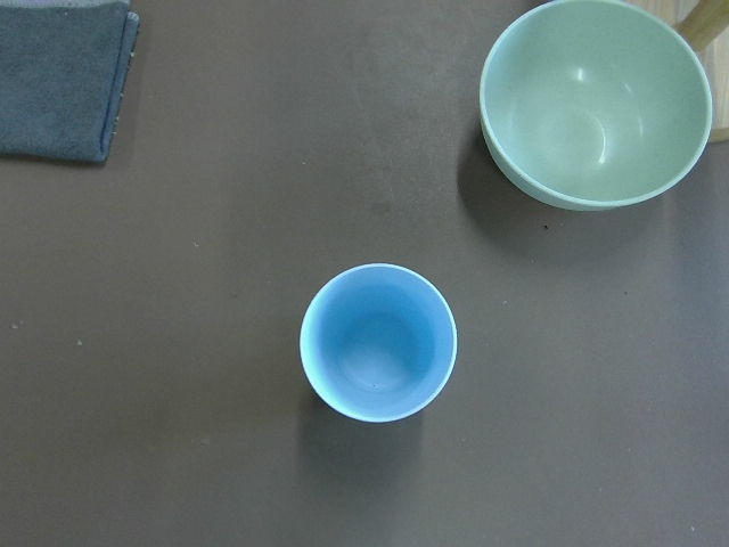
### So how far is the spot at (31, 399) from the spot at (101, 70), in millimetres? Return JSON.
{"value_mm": 231}

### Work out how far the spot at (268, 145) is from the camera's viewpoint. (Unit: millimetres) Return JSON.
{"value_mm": 371}

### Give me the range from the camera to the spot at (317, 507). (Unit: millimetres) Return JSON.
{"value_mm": 322}

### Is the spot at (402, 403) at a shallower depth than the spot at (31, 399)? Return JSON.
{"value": true}

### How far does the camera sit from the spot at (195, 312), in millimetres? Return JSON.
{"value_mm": 348}

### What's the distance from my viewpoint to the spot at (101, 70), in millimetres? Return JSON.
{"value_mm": 375}

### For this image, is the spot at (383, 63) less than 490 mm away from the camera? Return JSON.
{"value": true}

